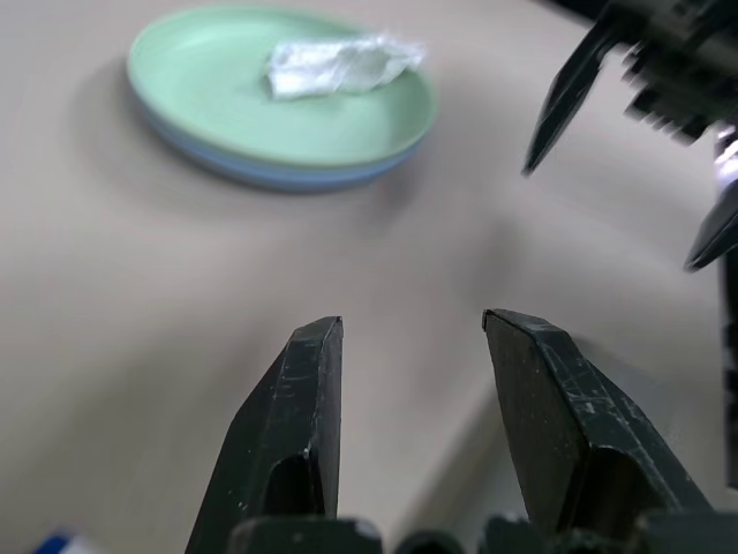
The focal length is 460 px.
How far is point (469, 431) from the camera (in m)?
0.22
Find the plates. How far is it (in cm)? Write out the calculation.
Pixel: (277, 134)
Edge pixels: (126, 72), (430, 126)
Size in the image = sqrt((430 - 126)**2 + (126 - 72)**2) = 309 px
True size ~ 18.5 cm
Depth = focal length * true size / size in the image = 460 * 18.5 / 309 = 27.5 cm
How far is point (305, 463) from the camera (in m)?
0.06
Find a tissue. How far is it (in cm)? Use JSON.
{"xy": [339, 64], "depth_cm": 34.7}
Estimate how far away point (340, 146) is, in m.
0.30
